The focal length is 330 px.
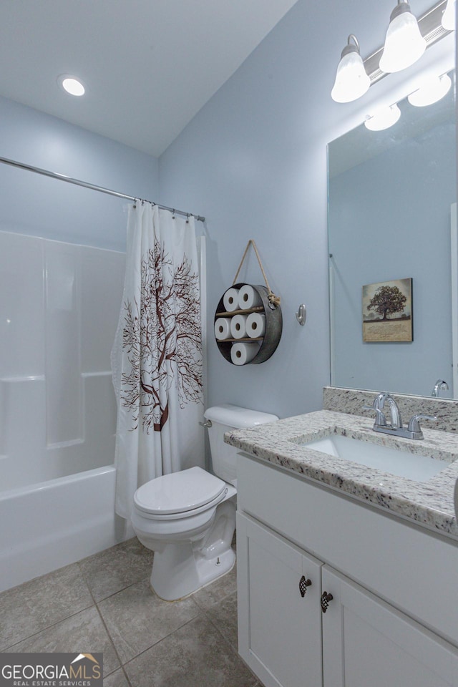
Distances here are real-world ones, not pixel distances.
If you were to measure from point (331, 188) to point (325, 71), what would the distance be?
0.52 metres

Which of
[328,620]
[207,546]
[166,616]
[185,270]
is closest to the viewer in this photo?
[328,620]

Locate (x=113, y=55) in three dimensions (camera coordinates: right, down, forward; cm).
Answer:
(-65, -161, 182)

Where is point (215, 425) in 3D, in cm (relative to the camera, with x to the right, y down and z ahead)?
(-7, 45, 179)

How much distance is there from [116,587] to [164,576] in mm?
254

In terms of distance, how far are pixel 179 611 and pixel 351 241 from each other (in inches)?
66.3

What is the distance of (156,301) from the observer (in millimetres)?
1883

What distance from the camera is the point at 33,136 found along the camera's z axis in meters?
2.23

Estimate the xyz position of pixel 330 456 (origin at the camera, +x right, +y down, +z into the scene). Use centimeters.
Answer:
(26, 29, 84)

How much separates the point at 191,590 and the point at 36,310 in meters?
1.90

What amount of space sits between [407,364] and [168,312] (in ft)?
4.22

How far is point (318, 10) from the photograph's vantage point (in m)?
1.45

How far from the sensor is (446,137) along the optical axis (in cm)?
104

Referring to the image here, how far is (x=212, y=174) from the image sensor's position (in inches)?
82.9

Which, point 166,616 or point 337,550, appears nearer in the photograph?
point 337,550

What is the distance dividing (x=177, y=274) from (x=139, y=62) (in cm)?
121

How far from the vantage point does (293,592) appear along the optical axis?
86 cm

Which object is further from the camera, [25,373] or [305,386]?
[25,373]

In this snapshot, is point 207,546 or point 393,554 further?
point 207,546

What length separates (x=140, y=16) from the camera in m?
1.61

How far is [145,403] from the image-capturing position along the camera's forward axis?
1841 mm

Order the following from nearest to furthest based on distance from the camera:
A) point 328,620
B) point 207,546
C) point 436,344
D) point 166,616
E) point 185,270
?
point 328,620 → point 436,344 → point 166,616 → point 207,546 → point 185,270

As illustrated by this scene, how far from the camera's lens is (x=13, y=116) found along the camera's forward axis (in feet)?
7.09
